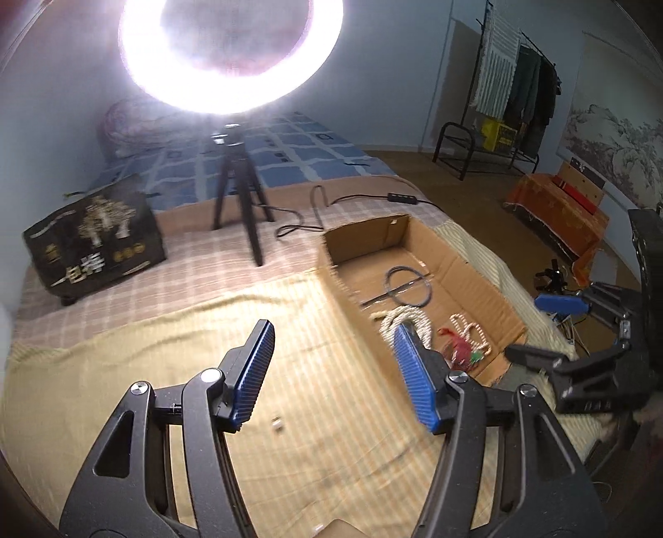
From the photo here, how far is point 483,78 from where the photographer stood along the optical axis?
3.988 ft

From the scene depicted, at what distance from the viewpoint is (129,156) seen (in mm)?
719

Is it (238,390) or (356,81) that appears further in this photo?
(356,81)

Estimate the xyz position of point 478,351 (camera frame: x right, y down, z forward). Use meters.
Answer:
(0.182, 0.113, 0.267)

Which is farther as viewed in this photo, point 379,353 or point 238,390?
point 379,353

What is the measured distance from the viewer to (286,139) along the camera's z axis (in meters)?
0.865

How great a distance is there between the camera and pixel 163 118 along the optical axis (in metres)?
0.710

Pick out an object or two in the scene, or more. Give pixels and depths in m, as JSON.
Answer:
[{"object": "box", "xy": [373, 236], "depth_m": 0.375}]

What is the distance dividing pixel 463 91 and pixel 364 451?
250.5 centimetres

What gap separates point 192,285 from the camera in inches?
12.41

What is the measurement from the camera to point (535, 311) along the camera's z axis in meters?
0.336

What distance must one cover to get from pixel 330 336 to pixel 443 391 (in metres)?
0.223

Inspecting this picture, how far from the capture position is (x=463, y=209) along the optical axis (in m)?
1.304

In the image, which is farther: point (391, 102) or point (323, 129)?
point (391, 102)

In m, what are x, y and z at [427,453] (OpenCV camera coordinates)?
(0.095, 0.193, 0.190)

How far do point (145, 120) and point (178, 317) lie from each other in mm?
896

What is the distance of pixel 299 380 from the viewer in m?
0.242

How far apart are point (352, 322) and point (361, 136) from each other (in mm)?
1749
